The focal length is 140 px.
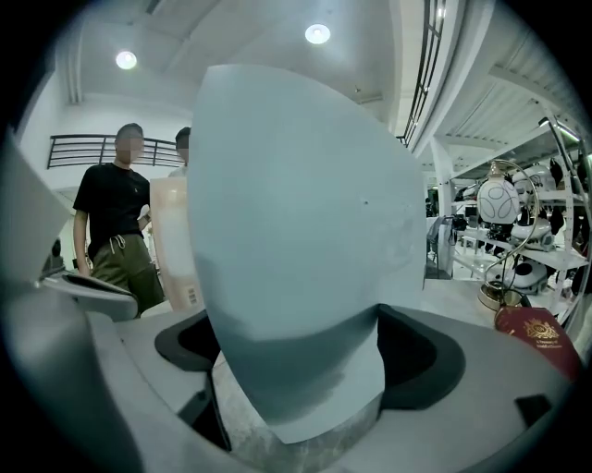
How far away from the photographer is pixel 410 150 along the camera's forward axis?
2.688m

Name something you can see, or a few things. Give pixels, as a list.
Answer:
- white box [296,204]
